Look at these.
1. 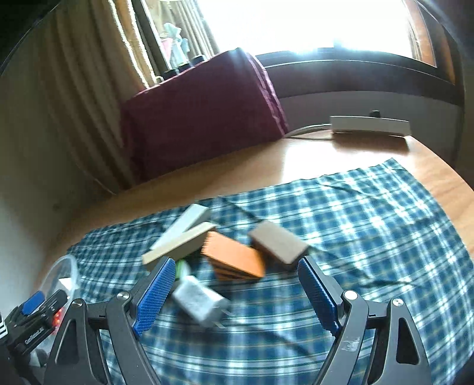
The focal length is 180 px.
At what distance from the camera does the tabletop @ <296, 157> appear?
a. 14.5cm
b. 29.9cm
b
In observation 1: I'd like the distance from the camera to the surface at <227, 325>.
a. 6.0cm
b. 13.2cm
b
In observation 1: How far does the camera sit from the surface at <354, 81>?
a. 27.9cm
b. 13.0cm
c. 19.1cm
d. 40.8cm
d
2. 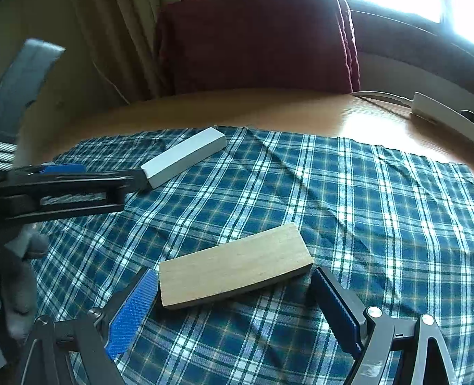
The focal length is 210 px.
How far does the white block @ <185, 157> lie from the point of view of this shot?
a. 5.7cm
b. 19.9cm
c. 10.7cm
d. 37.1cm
b
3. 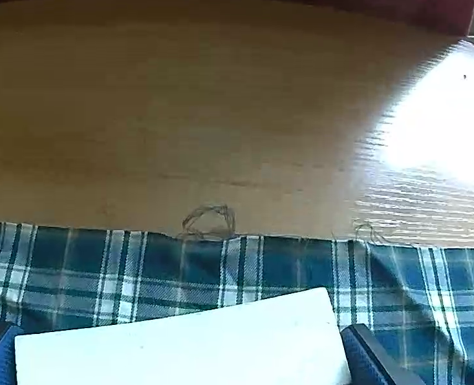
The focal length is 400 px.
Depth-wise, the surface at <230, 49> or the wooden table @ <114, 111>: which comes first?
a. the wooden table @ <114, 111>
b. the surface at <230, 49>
a
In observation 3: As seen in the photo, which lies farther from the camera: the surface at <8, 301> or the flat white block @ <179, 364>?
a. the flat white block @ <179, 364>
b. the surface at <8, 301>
b
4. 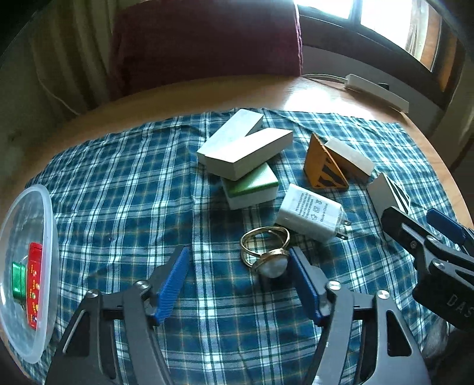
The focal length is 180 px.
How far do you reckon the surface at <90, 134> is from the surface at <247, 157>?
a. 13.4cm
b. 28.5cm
b
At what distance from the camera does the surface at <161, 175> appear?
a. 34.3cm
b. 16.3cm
b
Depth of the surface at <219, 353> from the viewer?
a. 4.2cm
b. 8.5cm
b
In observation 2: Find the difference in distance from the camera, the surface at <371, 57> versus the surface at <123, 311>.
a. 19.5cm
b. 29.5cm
b
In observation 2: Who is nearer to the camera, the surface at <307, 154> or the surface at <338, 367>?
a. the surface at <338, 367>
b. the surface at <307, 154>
a
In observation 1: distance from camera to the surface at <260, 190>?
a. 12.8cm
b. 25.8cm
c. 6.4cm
b
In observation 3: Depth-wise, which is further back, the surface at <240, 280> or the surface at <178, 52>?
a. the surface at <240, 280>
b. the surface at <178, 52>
b
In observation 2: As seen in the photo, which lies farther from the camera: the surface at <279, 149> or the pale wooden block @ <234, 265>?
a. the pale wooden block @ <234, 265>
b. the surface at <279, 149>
b
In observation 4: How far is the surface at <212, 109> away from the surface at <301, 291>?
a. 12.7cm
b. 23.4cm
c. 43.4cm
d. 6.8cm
b
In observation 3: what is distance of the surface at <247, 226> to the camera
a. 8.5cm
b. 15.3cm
b
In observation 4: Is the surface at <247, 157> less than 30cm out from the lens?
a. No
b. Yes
b
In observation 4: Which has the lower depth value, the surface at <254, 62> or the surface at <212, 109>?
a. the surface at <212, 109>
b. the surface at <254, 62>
a
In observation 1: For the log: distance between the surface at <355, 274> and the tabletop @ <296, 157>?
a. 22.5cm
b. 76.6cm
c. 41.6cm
a
